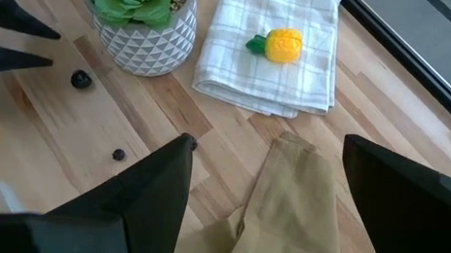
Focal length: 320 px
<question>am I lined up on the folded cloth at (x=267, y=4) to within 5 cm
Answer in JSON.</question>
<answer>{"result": true}</answer>
